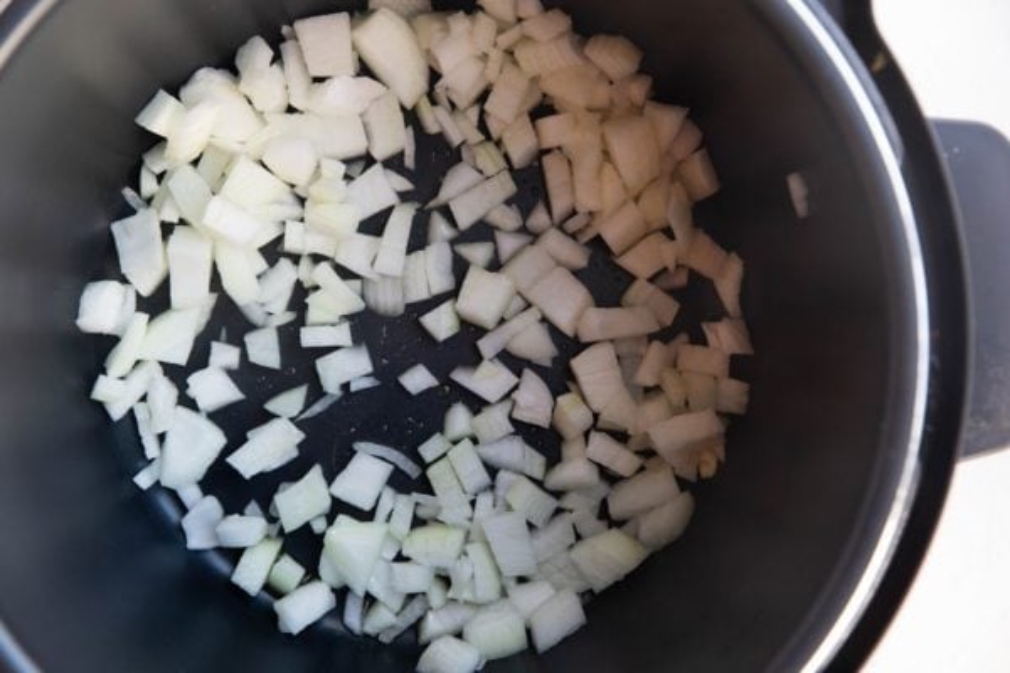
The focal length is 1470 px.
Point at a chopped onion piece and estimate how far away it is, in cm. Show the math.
Location: (393, 54)
Endpoints: (369, 15), (419, 98)
Apparent span = sqrt((419 - 369)^2 + (98 - 15)^2) = 97 px
Actual span ≈ 2.8 cm
Distance = focal length * actual span / apparent span = 1470 * 2.8 / 97 = 42.4 cm
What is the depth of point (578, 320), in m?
0.432
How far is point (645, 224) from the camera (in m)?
0.431
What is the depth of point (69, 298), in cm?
41.6
